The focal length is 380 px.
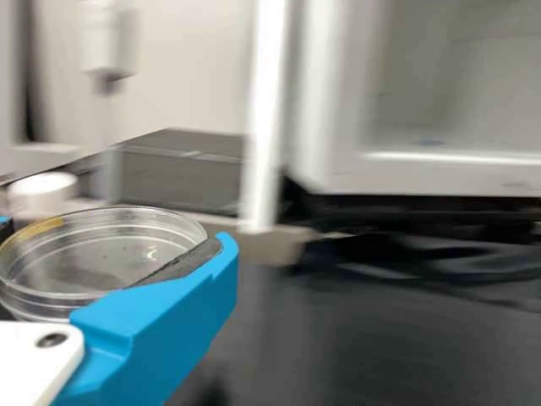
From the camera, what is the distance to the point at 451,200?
0.325m

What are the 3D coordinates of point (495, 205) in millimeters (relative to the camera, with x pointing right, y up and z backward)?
(194, -2, -330)

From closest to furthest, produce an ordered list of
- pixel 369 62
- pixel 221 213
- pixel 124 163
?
pixel 369 62 < pixel 221 213 < pixel 124 163

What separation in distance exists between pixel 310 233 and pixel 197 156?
0.365 m

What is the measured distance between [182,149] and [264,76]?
1.382ft

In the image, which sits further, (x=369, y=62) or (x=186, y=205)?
(x=186, y=205)

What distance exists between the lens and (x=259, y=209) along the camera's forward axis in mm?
306

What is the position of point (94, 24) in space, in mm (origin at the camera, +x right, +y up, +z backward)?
(-141, 142, -306)

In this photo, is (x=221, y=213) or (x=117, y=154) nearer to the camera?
(x=221, y=213)

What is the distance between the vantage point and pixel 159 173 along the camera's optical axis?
524 millimetres

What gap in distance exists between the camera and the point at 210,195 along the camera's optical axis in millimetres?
442

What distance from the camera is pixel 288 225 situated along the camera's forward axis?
0.336m

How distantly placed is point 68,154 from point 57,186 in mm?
180

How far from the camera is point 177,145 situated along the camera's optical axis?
720 mm

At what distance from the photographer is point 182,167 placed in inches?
22.07

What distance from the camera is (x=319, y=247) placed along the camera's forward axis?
331 millimetres

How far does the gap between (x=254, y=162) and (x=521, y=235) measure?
0.857ft

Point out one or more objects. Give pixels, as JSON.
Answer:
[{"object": "clear petri dish", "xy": [89, 255]}]
